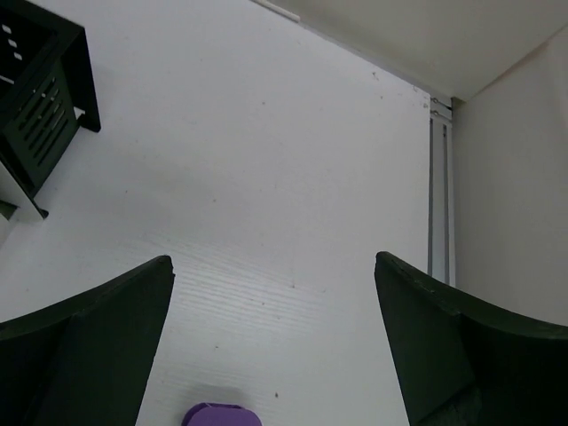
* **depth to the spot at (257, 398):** 32.3 centimeters
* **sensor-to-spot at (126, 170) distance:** 35.2 centimeters
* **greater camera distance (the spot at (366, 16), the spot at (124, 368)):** the spot at (366, 16)
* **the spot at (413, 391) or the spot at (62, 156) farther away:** the spot at (62, 156)
